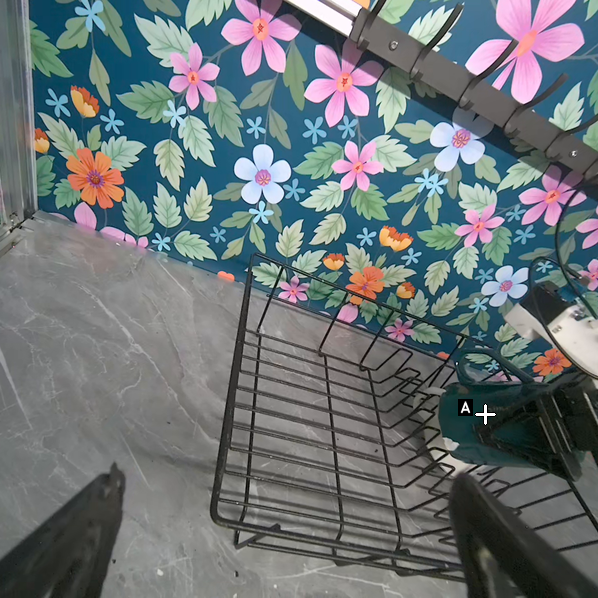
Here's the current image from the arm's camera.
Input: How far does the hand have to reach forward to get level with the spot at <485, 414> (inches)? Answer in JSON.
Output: {"answer_in": 7.5}
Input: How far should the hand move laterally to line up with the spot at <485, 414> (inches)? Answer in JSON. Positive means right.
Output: {"right_in": 8.1}
